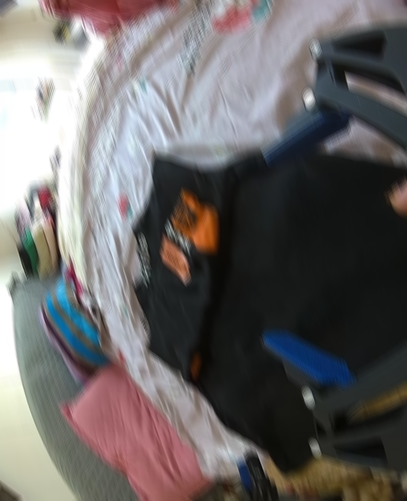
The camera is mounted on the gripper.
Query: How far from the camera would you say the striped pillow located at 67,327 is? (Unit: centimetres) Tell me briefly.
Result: It's roughly 76.9 cm from the lens.
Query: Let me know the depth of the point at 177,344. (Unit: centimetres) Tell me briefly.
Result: 33.0 cm, roughly.
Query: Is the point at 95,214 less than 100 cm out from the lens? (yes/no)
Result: Yes.
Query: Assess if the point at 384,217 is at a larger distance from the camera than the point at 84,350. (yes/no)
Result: No.
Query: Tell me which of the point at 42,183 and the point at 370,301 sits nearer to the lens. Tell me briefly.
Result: The point at 370,301 is nearer the lens.
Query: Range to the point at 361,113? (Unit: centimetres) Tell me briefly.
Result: 3.8 cm from the camera.
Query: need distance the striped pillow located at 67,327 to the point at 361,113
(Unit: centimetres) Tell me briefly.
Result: About 107.2 cm, straight-line.
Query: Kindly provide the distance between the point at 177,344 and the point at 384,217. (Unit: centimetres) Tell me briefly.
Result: It's about 33.9 cm.
